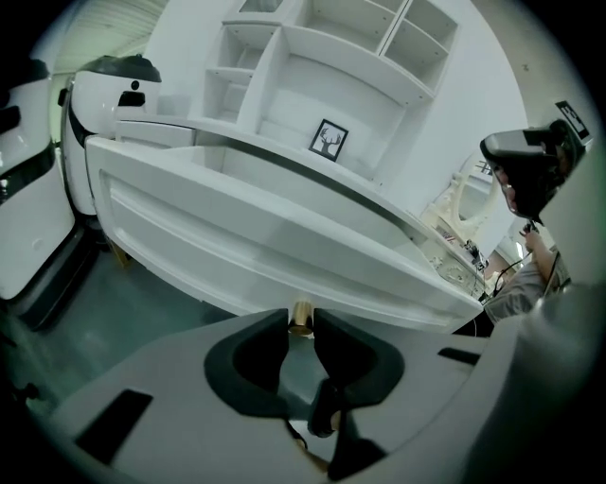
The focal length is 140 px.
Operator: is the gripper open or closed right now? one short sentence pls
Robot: It's mostly closed, with the jaw tips on either side of a knob.
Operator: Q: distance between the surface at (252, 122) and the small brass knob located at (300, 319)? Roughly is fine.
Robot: ~828 millimetres
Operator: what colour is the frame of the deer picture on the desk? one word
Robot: Black
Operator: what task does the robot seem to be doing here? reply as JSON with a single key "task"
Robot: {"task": "opening or closing a drawer by its knob"}
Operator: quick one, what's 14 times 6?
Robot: It's 84
